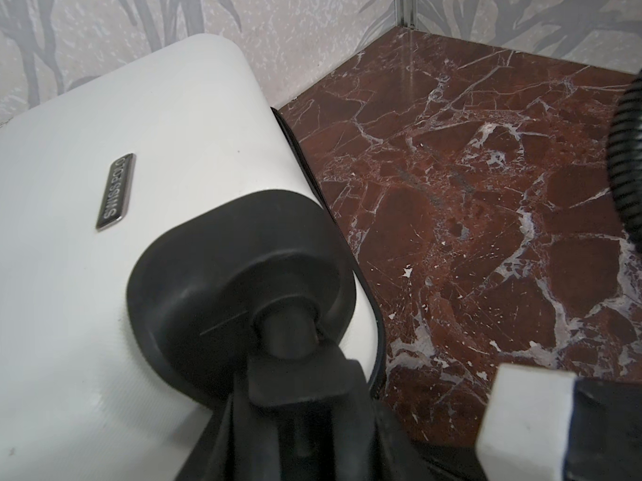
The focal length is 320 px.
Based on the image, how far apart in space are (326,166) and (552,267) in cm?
29.6

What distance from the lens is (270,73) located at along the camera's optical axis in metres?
0.598

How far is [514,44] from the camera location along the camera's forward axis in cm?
59.7

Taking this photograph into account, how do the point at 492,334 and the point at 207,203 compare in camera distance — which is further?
the point at 492,334

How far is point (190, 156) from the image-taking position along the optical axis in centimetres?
15.6

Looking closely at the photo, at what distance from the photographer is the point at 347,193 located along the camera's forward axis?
43.2 cm

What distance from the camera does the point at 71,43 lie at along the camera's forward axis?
407 mm

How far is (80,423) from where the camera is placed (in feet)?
0.304

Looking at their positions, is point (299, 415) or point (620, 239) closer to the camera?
point (299, 415)

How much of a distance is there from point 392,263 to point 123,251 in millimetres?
281

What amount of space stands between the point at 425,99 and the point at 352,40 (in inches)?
10.11

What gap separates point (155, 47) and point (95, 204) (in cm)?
43.0

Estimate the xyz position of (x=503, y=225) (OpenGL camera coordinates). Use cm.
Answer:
(19.6, 1.5, -35.1)

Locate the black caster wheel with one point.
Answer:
(290,328)

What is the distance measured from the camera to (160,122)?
0.620 ft

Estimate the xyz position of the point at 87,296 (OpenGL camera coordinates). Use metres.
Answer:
(-0.087, -0.019, -0.113)

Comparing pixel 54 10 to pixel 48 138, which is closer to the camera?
pixel 48 138

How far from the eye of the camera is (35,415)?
92 mm
